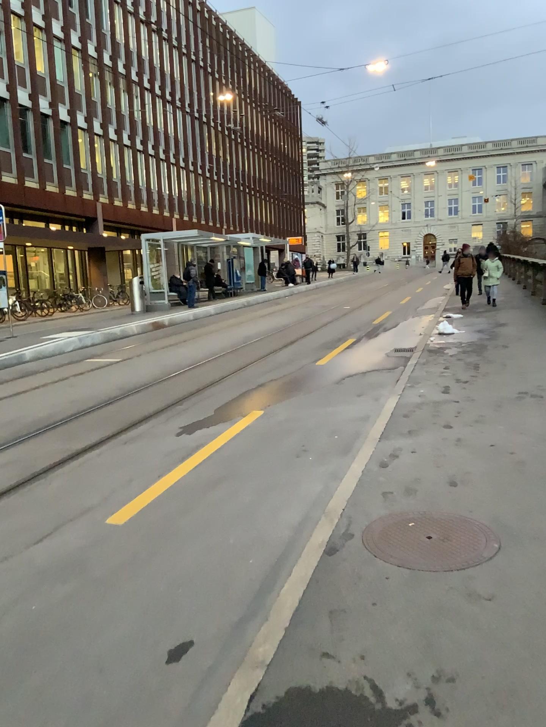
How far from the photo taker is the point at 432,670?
7.57 ft

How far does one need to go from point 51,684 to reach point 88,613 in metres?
0.52

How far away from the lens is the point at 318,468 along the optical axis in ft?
15.9

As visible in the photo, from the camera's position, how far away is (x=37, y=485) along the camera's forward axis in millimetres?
4832

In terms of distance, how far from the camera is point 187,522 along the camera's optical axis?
405 centimetres

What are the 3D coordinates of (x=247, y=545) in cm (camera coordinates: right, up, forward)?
(-15, -115, 365)

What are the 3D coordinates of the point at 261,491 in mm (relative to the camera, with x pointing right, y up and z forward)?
(-76, -1009, 4496)

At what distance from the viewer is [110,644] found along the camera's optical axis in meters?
2.77

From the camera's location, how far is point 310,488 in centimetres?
445

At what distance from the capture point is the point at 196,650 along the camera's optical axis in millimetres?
2672

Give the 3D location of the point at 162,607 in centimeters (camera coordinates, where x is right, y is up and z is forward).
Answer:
(-55, -127, 304)

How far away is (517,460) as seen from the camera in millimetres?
4383

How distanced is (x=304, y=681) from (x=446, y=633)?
64cm

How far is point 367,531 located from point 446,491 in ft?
2.52

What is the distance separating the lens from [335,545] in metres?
3.40

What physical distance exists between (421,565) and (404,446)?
6.34ft
